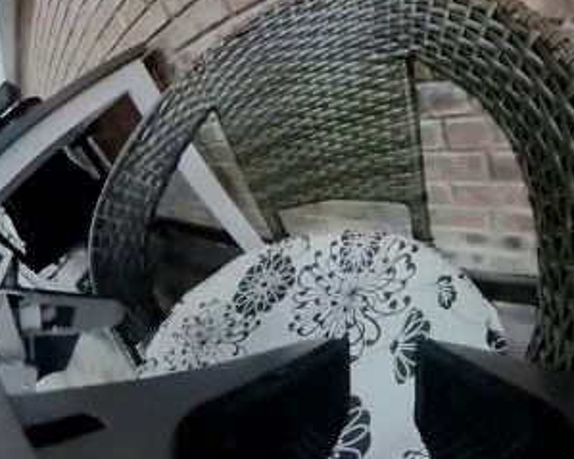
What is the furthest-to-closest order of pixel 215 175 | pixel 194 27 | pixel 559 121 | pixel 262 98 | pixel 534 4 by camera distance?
1. pixel 215 175
2. pixel 194 27
3. pixel 262 98
4. pixel 534 4
5. pixel 559 121

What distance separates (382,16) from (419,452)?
37.1 cm

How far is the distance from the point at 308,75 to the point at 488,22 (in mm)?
221

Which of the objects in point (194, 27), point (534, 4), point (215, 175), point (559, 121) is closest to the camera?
point (559, 121)

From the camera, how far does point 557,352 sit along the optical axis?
4.01 inches

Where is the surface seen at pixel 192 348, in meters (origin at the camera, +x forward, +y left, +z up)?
(0.367, 0.121, -0.146)

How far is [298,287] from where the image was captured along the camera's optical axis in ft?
1.200

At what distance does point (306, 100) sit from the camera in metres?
0.339

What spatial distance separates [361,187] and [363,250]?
81 millimetres

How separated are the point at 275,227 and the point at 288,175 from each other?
3.76 inches

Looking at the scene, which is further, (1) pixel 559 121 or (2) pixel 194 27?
(2) pixel 194 27

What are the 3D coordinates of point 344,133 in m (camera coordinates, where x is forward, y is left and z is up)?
(0.330, -0.064, 0.114)

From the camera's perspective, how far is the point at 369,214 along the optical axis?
0.595m

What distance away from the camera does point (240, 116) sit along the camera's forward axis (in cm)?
39.3

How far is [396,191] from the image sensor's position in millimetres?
324

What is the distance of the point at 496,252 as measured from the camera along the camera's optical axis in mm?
461

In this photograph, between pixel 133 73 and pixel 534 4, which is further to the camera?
pixel 133 73

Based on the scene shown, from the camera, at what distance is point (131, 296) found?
1.445ft

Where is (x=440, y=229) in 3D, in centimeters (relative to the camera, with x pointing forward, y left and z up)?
(51.1, -29.5, -0.4)

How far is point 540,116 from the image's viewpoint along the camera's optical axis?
0.112 m

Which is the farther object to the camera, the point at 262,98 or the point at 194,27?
the point at 194,27

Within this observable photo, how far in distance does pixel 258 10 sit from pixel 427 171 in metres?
0.385

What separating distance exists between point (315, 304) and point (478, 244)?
36.3 centimetres
